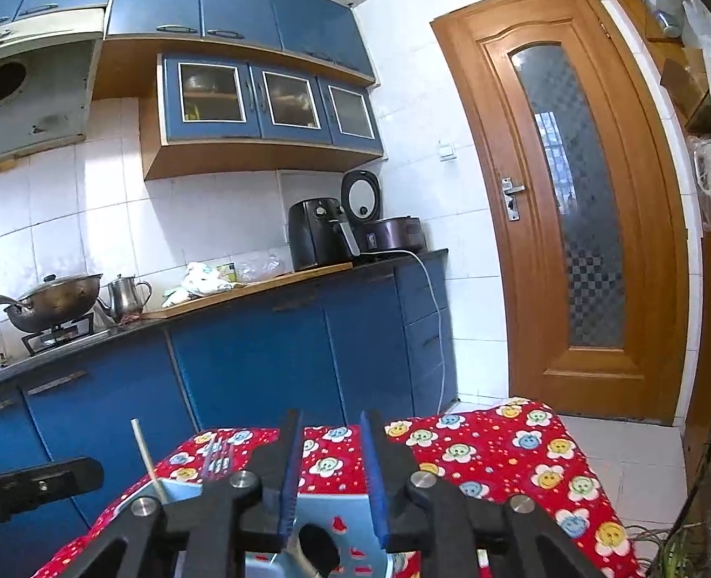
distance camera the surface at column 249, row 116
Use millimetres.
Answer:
1055
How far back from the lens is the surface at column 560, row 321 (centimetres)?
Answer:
118
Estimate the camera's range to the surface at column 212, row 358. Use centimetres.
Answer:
72
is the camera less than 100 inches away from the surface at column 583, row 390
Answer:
Yep
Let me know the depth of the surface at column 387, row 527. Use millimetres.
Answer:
60
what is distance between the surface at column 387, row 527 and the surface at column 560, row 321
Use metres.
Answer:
1.40
